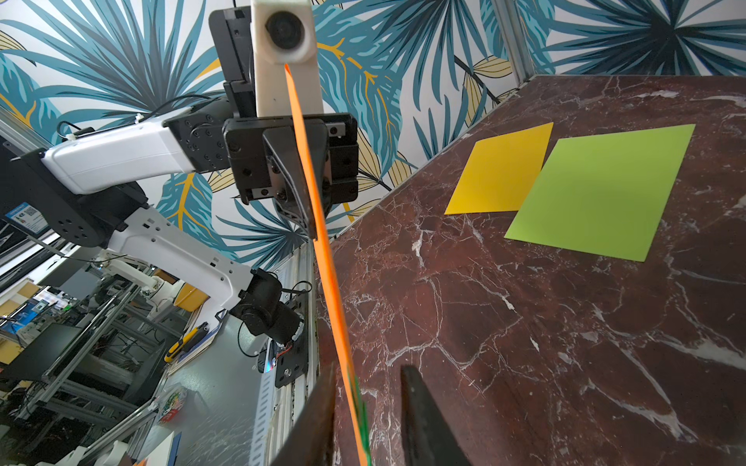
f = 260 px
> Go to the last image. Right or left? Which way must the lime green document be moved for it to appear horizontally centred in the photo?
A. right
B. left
B. left
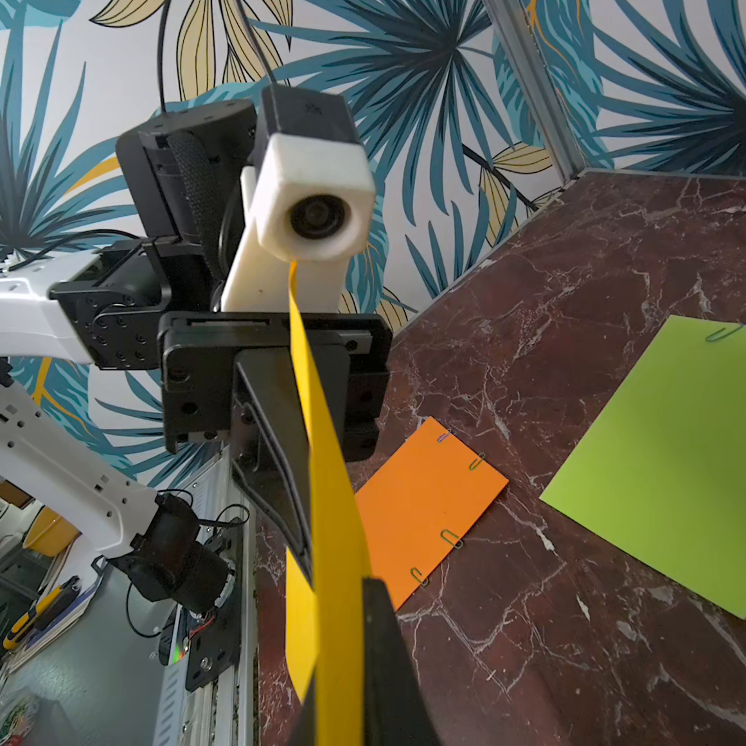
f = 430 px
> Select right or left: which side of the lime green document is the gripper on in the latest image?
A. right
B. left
B. left
